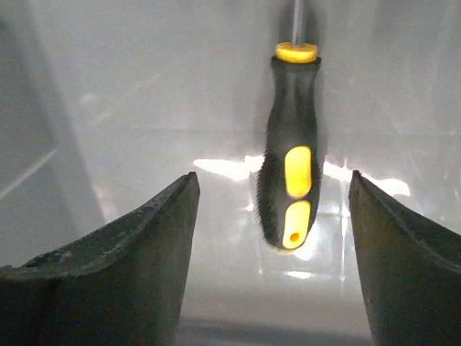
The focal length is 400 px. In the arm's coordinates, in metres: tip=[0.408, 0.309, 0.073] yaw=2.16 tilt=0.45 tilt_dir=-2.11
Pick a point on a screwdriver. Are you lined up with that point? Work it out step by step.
Screwdriver: at (289, 174)
Where the gripper would land: (284, 150)
Offset right in the image ≈ 0.002 m
Offset up in the image ≈ -0.011 m
Image right, in the arm's axes = (cos(yaw), sin(yaw)) = (cos(2.16), sin(2.16)) = (-0.556, 0.831)
Image up, in the arm's axes = (-sin(yaw), cos(yaw)) = (-0.831, -0.556)
Move = offset right * image right + offset up * image up = 0.002 * (-0.556, 0.831) + (-0.011) * (-0.831, -0.556) = (0.008, 0.008) m
Target = tip + move = (0.408, 0.309) + (0.008, 0.008) = (0.416, 0.317) m
Distance to move = sqrt(0.008^2 + 0.008^2) = 0.011 m
Lined up (within 0.02 m)? 0.011 < 0.02, so yes
